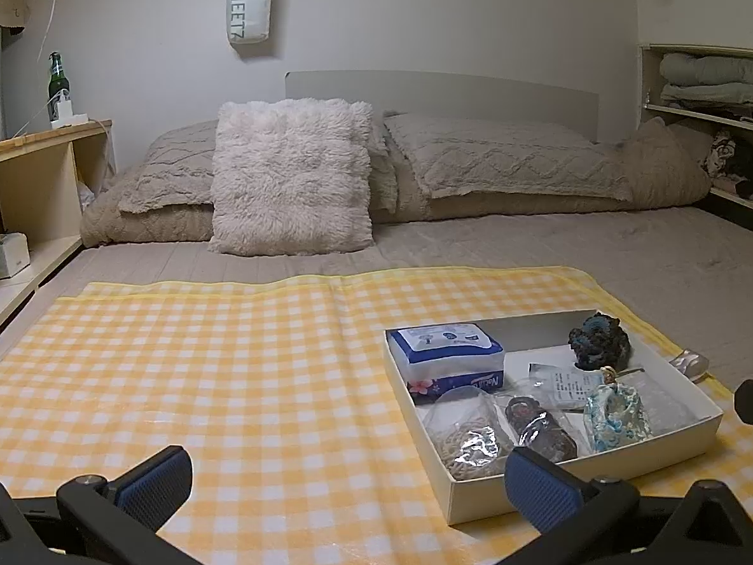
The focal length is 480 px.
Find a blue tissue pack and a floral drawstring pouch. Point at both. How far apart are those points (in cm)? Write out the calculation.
Blue tissue pack: pixel (444, 359), depth ≈ 50.4 cm
Floral drawstring pouch: pixel (616, 413), depth ≈ 40.2 cm
Difference in the image plane ≈ 16.3 cm
Depth difference = 50.4 - 40.2 = 10.2 cm
Straight-line distance = √(difference in the image plane² + depth difference²) = √(16.3² + 10.2²) = 19.2 cm
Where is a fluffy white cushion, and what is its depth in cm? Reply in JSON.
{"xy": [292, 178], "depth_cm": 96.3}
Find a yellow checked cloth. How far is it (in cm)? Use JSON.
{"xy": [222, 372], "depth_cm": 59.0}
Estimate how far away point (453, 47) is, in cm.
131.9
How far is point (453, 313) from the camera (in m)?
0.719
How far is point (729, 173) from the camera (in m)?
1.209
